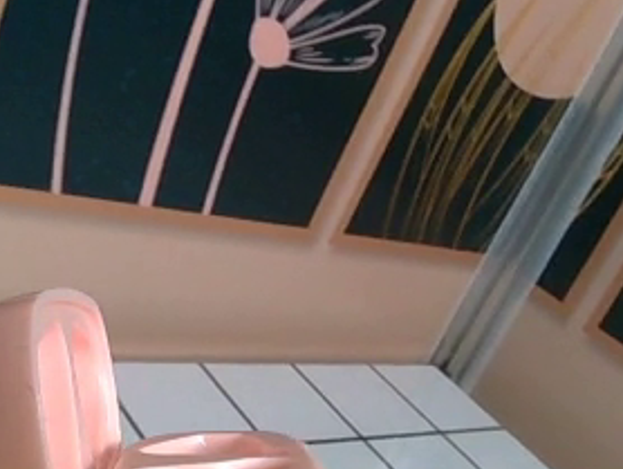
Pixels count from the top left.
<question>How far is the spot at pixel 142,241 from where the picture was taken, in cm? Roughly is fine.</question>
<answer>64 cm</answer>
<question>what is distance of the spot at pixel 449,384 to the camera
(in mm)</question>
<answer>871 mm</answer>
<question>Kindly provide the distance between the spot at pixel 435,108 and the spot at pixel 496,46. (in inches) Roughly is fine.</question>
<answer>3 in</answer>
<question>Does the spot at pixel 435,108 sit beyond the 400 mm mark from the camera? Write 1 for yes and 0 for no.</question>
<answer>1</answer>
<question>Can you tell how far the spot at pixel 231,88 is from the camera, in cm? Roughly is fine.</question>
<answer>62 cm</answer>
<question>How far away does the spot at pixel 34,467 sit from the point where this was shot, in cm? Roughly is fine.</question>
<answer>7 cm</answer>
